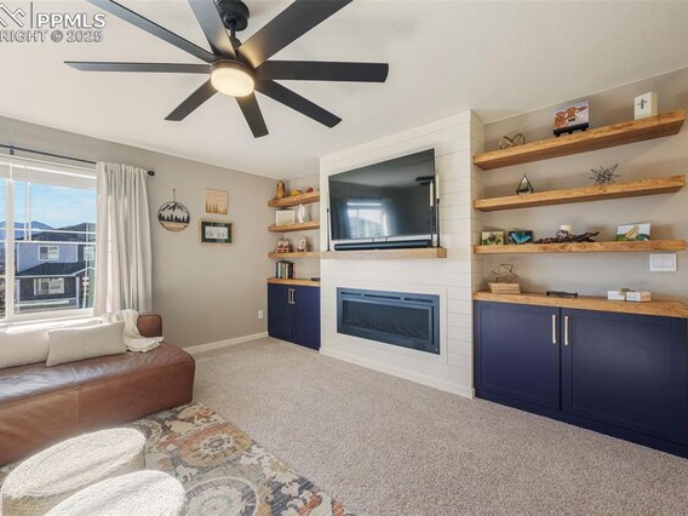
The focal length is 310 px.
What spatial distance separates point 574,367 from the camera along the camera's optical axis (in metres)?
2.33

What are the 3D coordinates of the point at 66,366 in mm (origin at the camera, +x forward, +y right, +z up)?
(2391, -2161, -842)

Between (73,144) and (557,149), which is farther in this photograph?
(73,144)

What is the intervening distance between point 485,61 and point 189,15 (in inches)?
72.6

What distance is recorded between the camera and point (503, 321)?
2654mm

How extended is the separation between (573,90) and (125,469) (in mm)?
3740

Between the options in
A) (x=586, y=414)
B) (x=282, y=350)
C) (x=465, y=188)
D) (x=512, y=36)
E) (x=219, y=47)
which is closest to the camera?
(x=219, y=47)

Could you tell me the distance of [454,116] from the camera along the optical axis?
9.47 feet

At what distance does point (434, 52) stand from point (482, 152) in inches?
51.4

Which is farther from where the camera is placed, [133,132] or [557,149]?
[133,132]

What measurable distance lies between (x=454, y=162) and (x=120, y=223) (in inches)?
140

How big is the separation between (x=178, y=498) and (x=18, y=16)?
2.58m

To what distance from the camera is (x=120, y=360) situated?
98.7 inches

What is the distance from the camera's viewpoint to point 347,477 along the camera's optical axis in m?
1.79

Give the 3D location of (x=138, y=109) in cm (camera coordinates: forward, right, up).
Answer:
(272, -181, 131)

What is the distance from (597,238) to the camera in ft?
8.21

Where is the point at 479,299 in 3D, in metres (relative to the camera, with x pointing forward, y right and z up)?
(2.79, 1.21, -0.37)

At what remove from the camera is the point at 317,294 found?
4173mm

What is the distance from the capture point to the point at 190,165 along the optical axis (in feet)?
13.4

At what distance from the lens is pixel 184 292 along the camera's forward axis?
4.01 m

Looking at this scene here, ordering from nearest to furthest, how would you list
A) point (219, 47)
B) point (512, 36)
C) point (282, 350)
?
point (219, 47) → point (512, 36) → point (282, 350)

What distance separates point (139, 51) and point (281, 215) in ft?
9.84
